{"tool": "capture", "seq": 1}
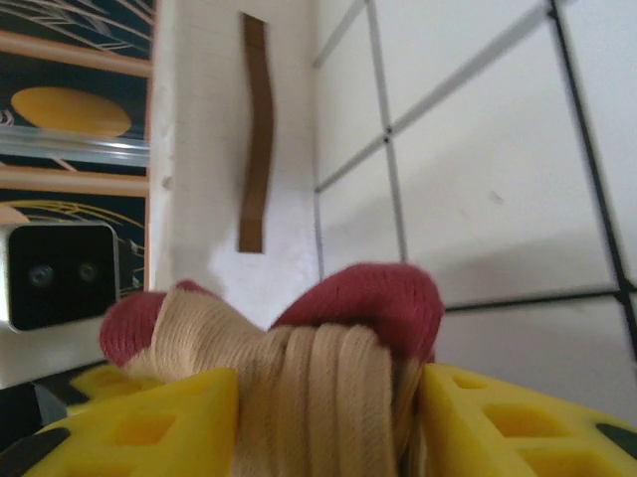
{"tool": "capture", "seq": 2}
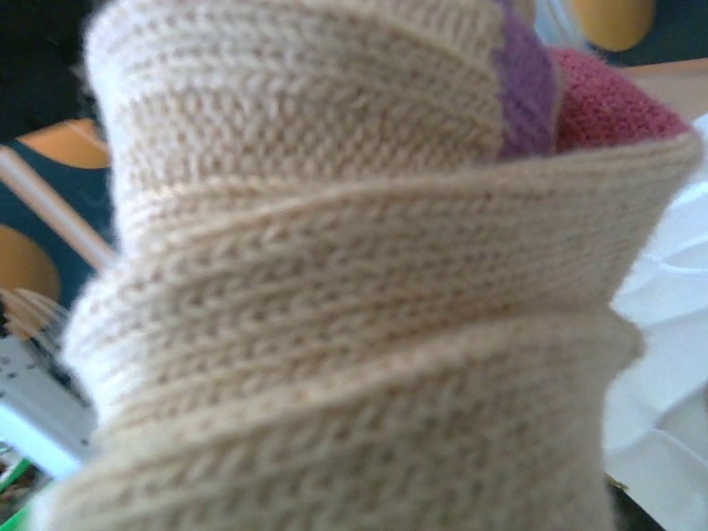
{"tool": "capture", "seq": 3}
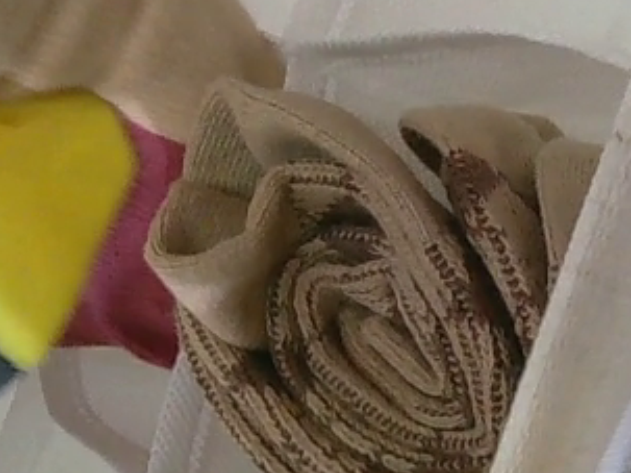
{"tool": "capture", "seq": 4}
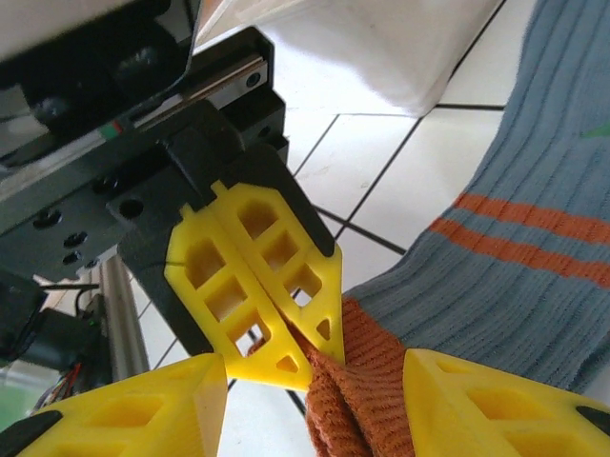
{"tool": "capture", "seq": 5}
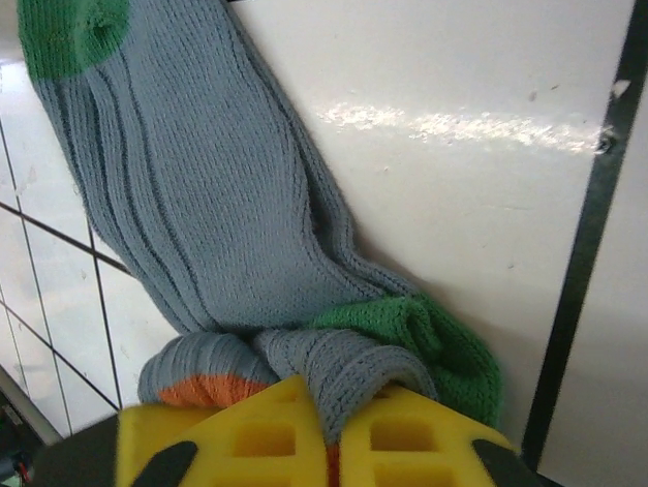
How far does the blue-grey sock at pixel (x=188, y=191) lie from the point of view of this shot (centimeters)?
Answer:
12.0
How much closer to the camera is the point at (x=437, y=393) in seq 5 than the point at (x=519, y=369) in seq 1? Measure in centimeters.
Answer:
5.6
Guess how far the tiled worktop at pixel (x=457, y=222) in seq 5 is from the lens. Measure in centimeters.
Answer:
8.3
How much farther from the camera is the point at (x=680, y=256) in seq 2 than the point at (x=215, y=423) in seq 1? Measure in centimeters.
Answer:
26.4
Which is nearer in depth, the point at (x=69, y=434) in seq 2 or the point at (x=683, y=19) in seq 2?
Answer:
point at (x=69, y=434) in seq 2
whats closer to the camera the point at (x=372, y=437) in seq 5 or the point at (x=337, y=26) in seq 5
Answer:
point at (x=372, y=437) in seq 5
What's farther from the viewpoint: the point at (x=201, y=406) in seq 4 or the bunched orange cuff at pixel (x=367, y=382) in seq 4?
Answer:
bunched orange cuff at pixel (x=367, y=382) in seq 4
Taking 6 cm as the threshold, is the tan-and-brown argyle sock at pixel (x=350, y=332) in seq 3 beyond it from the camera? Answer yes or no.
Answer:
yes
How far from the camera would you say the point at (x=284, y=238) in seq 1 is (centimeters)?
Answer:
28.9
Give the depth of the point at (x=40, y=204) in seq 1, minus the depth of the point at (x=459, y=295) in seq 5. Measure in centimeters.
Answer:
64.8
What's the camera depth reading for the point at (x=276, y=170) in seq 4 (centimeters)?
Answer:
11.2
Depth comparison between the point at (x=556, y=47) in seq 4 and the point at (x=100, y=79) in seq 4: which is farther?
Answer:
point at (x=556, y=47) in seq 4
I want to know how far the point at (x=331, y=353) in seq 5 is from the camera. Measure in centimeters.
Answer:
8.1
